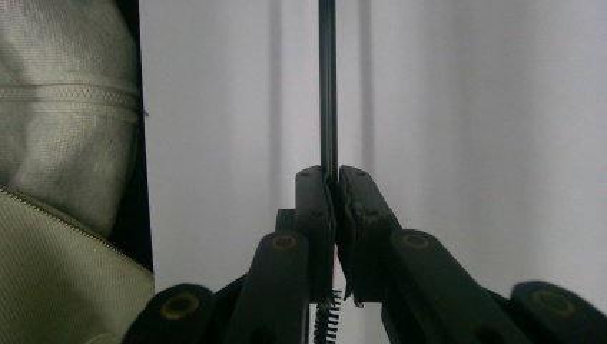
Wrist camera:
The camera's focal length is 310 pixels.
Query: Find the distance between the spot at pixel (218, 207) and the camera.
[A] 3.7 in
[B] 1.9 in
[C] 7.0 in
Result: C
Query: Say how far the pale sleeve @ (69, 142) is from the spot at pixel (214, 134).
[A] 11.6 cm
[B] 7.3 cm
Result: A
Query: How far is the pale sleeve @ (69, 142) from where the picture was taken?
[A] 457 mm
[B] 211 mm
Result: B
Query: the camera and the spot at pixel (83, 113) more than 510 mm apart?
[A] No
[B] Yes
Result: A
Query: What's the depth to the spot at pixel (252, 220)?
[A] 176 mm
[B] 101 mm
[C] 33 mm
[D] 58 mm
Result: A
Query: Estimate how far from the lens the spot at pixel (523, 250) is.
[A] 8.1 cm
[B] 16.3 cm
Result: B
